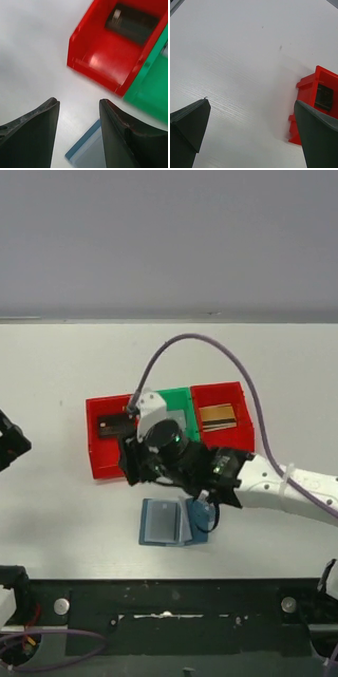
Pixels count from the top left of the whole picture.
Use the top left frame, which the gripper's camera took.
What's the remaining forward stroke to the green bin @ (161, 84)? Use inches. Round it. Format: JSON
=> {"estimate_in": 4}
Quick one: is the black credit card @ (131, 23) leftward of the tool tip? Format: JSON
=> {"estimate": false}
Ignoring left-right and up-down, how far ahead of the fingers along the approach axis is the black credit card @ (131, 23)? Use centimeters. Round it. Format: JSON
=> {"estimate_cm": 19}
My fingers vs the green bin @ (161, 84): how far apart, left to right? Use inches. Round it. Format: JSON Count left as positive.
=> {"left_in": -6}
